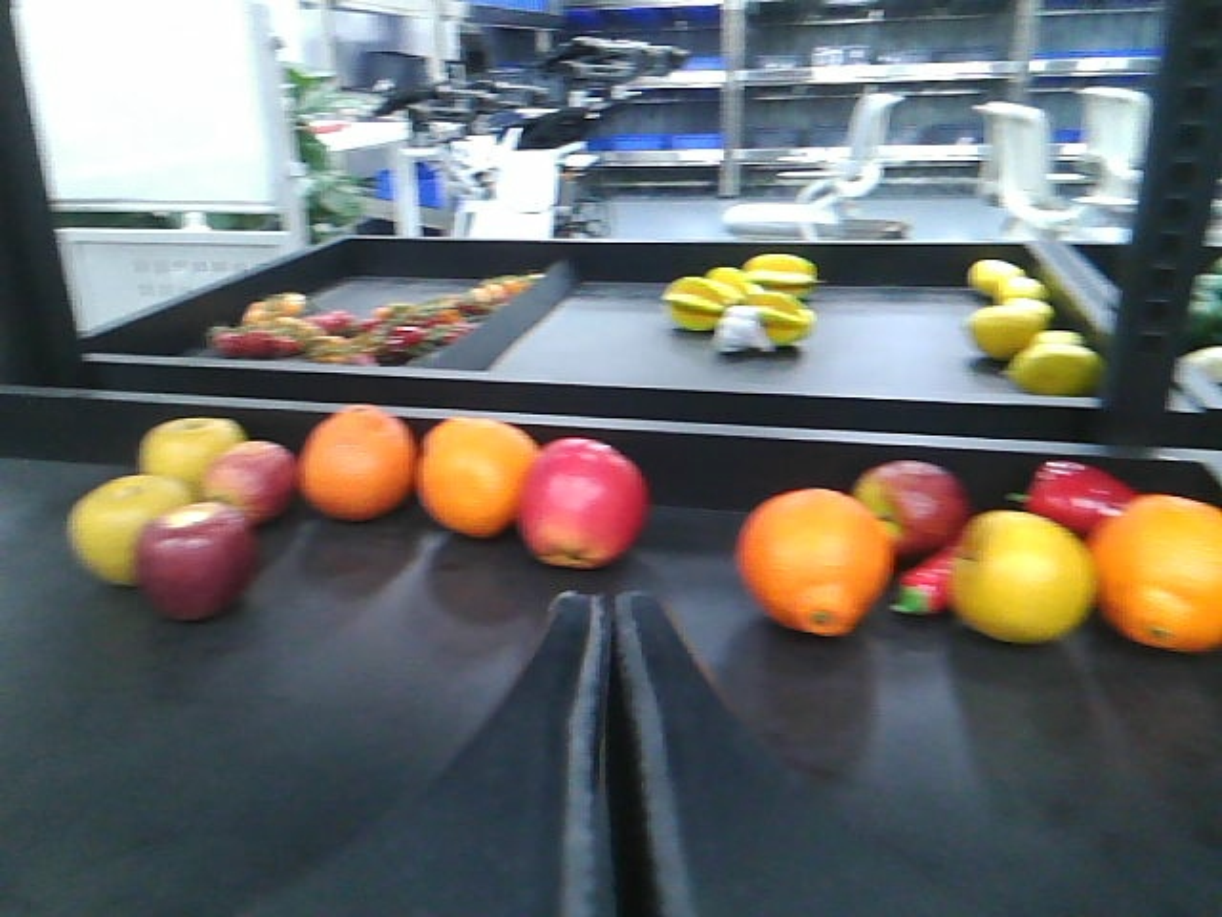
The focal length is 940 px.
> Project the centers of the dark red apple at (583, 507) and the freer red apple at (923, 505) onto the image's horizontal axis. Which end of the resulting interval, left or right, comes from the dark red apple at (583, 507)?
left
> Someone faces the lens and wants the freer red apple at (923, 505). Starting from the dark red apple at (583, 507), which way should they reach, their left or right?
left
